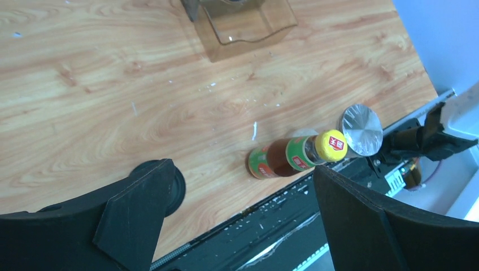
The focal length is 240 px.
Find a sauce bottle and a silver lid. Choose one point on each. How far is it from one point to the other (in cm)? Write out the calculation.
Sauce bottle: at (293, 154), depth ≈ 28.3 cm
Silver lid: at (361, 128), depth ≈ 30.9 cm
Offset across the image ≈ 9.8 cm
Depth offset = 30.9 - 28.3 = 2.6 cm
Distance = √(offset across the image² + depth offset²) = √(9.8² + 2.6²) = 10.1 cm
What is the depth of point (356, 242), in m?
0.092
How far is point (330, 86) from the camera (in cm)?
51.3
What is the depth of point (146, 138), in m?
0.360
